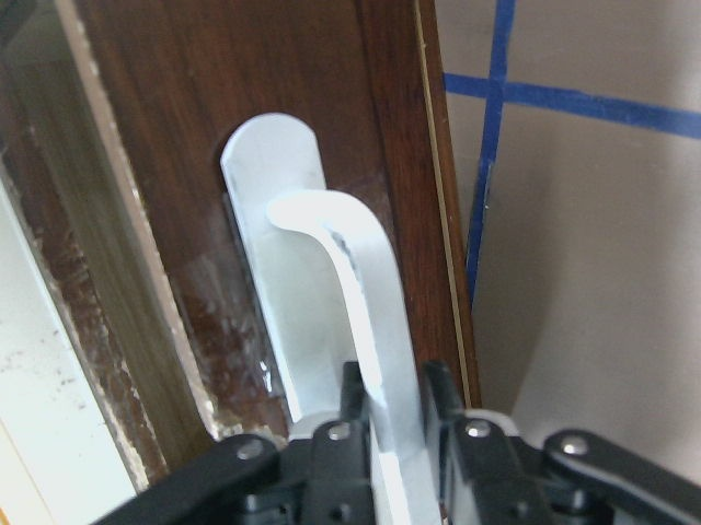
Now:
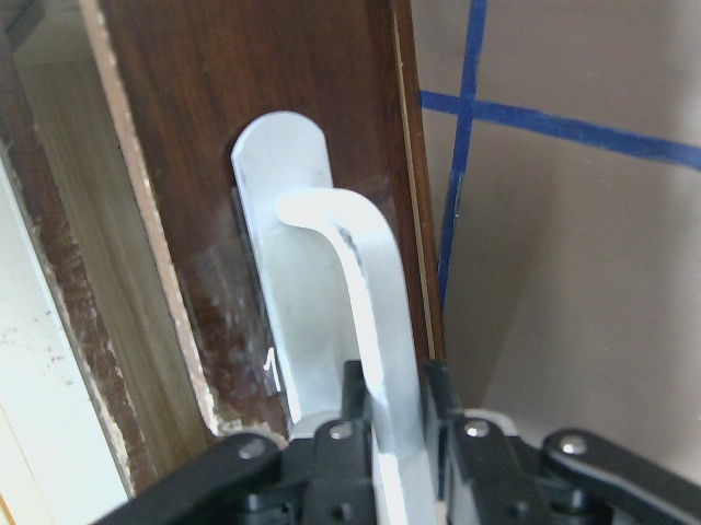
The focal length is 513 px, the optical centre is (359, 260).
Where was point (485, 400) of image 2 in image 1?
[519, 401]
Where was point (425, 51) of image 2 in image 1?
[449, 31]
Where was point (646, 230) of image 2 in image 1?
out of view
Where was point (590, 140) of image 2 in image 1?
[639, 121]
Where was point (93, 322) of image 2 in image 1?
[105, 340]
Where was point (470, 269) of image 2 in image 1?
[501, 264]
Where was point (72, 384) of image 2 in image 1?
[86, 407]
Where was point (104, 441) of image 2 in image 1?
[122, 466]
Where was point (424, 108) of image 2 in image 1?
[449, 93]
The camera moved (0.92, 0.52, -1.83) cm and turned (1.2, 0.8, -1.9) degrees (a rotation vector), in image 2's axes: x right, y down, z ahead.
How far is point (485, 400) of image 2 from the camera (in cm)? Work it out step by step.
Match in image 1: (519, 401)
Lens distortion: small
With the camera's turn undone = (519, 401) rotated by (-1.2, -0.8, 1.9) degrees = (507, 417)
Parallax in x = 507 - 485 = 22 px
Pixels from centre = 507 - 359 = 148 px
Depth = (focal length × move right - pixels from centre × move ahead) / parallax = (513 × 0.92 - 148 × (-1.83)) / 22 = (471.96 - (-270.84)) / 22 = 742.8 / 22 = 33.8 cm
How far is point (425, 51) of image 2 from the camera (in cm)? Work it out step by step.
Match in image 1: (449, 31)
Lens distortion: small
With the camera's turn undone = (449, 31) rotated by (-1.2, -0.8, 1.9) degrees = (448, 47)
Parallax in x = 448 - 425 = 23 px
Pixels from centre = 448 - 359 = 89 px
Depth = (focal length × move right - pixels from centre × move ahead) / parallax = (513 × 0.92 - 89 × (-1.83)) / 23 = (471.96 - (-162.87)) / 23 = 634.83 / 23 = 27.6 cm
